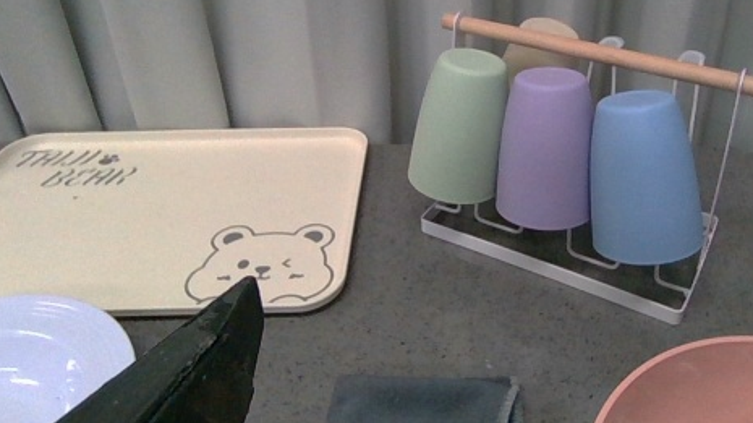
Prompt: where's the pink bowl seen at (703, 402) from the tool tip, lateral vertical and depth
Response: 4.8 inches to the right, then 8.6 inches down, then 6.0 inches forward

